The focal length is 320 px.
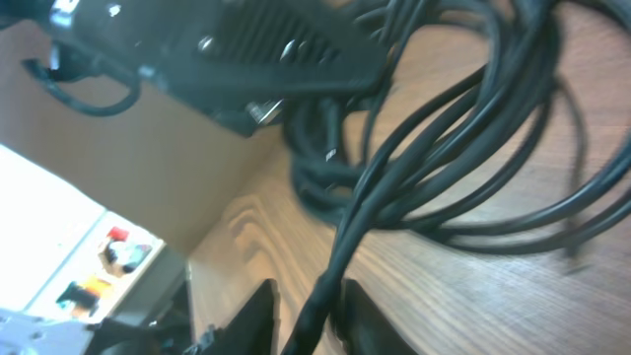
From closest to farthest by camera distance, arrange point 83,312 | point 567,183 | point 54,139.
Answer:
point 567,183
point 54,139
point 83,312

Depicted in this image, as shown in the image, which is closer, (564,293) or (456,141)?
(456,141)

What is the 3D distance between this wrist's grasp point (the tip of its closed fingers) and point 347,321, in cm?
1.5

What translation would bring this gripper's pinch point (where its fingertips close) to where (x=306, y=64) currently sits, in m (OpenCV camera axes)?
(-0.002, -0.074, 0.016)

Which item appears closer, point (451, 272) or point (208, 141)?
point (451, 272)

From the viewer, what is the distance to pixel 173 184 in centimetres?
78.0

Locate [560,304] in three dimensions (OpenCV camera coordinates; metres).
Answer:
(0.148, 0.076, 0.189)

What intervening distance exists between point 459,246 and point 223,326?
1.218 ft

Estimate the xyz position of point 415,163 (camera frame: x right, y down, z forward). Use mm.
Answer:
(30, -4, 92)

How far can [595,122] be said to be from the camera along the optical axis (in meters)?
0.241

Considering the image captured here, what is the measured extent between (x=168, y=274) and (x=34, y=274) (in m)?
0.875

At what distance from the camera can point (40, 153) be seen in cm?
67.1

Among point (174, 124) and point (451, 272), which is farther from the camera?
point (174, 124)

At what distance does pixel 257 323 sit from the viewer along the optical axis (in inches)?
2.55

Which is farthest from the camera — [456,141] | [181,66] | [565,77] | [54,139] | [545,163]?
[54,139]

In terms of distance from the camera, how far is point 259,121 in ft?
0.468

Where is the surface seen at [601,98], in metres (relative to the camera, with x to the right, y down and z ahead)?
(0.229, -0.062, 0.250)

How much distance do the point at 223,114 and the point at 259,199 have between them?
0.562 metres

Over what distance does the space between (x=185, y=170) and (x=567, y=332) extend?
0.765m

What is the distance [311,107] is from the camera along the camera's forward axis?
0.398ft

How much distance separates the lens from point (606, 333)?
16.7 centimetres

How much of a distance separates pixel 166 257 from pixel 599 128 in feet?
6.742

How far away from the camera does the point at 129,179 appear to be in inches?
29.27

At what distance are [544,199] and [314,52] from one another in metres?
0.219

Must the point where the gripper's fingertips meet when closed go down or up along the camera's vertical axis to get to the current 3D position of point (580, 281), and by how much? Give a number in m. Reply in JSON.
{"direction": "down", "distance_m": 0.028}

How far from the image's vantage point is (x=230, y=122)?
0.147 meters

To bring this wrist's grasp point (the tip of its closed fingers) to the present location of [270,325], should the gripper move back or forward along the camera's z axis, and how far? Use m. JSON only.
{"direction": "back", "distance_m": 0.018}
